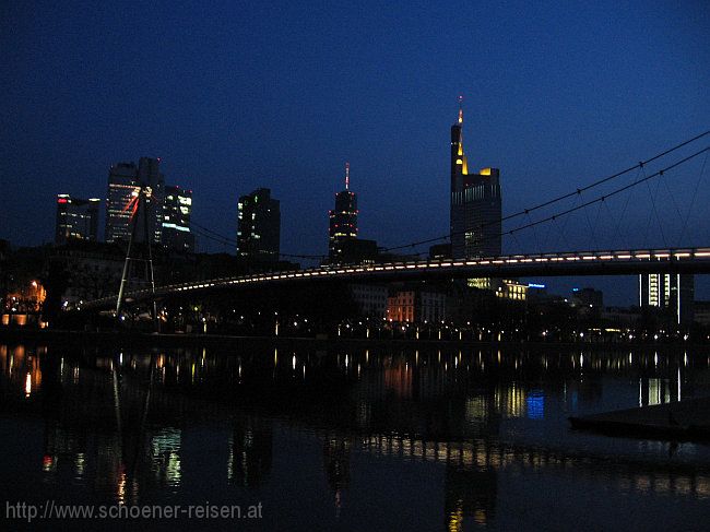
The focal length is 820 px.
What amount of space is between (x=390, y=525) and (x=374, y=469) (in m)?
4.19

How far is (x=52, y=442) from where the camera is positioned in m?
17.8

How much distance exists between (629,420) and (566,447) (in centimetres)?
355

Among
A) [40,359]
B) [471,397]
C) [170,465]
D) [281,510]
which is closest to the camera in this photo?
[281,510]

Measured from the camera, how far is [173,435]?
1967cm

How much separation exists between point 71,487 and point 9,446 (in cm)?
445

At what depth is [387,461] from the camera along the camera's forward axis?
1738cm

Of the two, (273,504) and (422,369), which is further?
(422,369)

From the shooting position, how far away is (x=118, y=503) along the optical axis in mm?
12789

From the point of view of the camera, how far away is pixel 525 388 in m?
39.2

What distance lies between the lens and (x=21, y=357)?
1804 inches

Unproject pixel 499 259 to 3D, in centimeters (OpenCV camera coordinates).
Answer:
(1035, -47, 5875)

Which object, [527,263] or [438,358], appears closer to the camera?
[527,263]

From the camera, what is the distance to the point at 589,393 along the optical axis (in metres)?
38.2

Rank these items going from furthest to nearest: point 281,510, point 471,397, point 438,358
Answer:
point 438,358
point 471,397
point 281,510

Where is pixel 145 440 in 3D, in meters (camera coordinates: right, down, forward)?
(-4.73, 3.95, 18.58)

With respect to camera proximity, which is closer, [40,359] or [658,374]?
[40,359]

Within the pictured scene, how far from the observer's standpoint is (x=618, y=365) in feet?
247

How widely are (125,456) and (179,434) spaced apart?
3.39 meters

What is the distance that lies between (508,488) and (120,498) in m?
6.84

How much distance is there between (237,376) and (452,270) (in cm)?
2654

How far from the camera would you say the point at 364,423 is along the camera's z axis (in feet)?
77.2

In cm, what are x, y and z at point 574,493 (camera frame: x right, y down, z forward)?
(397, 412, 1490)
